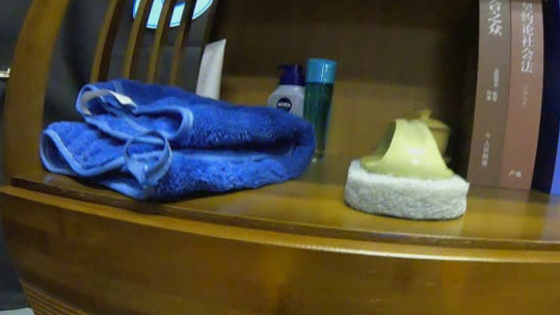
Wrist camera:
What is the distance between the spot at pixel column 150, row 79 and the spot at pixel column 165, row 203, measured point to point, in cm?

About 27.0 cm apart.

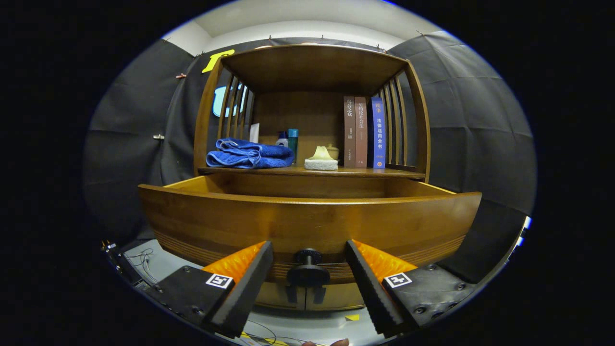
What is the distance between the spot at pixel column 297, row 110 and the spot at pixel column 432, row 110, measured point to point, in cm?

About 81.1 cm apart.

